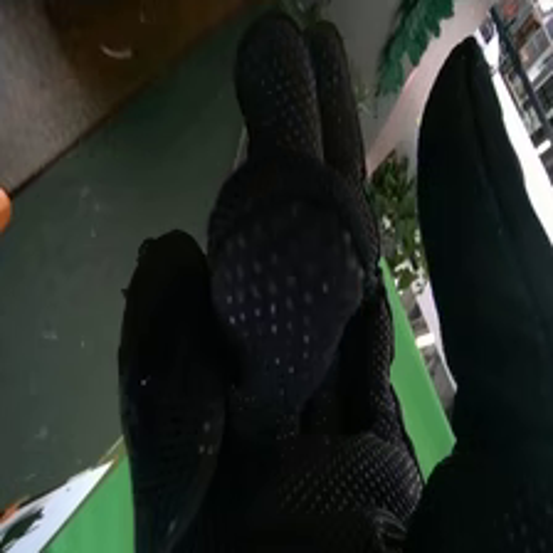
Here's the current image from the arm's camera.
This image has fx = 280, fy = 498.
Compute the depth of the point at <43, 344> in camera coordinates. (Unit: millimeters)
Roughly 129 millimeters.
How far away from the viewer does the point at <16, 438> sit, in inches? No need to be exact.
Roughly 6 inches.
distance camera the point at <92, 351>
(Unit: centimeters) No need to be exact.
Roughly 17 centimeters.
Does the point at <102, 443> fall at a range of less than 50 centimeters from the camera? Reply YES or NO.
YES.
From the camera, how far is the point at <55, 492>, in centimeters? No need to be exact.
Roughly 26 centimeters.
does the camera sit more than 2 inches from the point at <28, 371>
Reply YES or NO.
YES.
